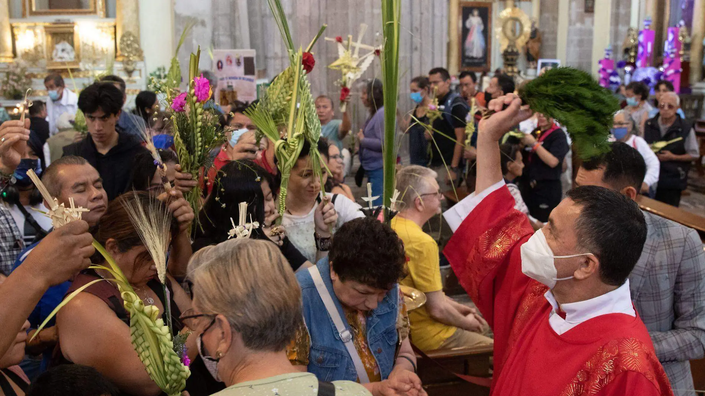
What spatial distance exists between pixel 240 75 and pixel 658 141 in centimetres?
483

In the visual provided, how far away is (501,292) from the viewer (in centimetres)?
244

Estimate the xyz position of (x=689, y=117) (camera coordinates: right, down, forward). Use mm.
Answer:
(7319, -1750, 14414)

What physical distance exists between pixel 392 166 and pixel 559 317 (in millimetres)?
889

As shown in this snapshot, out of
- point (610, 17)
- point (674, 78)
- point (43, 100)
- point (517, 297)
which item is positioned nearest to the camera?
point (517, 297)

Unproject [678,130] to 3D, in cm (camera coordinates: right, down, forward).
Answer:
(363, -75, 741)

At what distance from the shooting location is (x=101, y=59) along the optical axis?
12367mm

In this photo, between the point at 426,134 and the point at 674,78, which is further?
the point at 674,78

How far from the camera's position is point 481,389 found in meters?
3.39

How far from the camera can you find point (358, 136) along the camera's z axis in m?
6.65

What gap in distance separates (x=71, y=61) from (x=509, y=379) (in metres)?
12.2

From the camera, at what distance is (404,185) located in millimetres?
3459

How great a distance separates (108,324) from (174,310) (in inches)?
17.9

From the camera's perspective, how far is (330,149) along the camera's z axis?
4488mm

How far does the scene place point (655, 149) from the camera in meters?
7.29

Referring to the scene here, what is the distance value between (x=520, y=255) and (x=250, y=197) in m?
1.17

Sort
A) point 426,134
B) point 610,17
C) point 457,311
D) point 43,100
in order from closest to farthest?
point 457,311
point 426,134
point 43,100
point 610,17

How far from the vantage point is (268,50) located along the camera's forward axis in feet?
30.3

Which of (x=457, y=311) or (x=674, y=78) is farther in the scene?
(x=674, y=78)

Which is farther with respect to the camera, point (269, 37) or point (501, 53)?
point (501, 53)

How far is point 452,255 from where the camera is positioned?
261 cm

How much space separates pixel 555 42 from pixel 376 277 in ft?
65.2

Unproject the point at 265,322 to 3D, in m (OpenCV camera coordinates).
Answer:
(-0.20, 0.29, 1.55)
